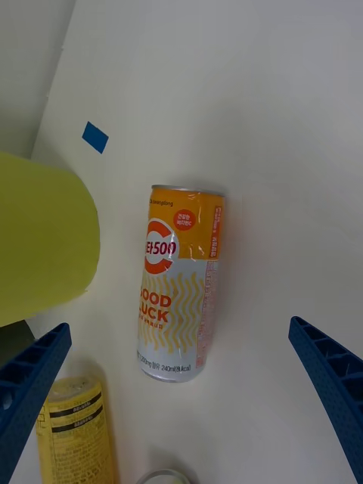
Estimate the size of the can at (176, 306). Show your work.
Physical size ≈ 12.7 cm
Endpoints: (170, 381), (188, 190)
Size in the image = √((188 - 170)² + (381 - 190)²) = 192 px
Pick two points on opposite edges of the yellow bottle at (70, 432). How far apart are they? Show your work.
Physical size ≈ 7.2 cm
Endpoints: (37, 436), (110, 428)
Size in the image = √((110 - 37)² + (436 - 428)²) = 73 px
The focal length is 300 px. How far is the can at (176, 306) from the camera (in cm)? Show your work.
Distance = focal length · physical size / size in the image = 300 · 12.7 / 192 = 19.8 cm
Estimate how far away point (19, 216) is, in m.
0.226
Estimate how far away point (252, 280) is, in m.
0.212
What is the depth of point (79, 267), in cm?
28.5
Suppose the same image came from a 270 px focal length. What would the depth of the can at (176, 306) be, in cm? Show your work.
Distance = focal length · physical size / size in the image = 270 · 12.7 / 192 = 17.9 cm
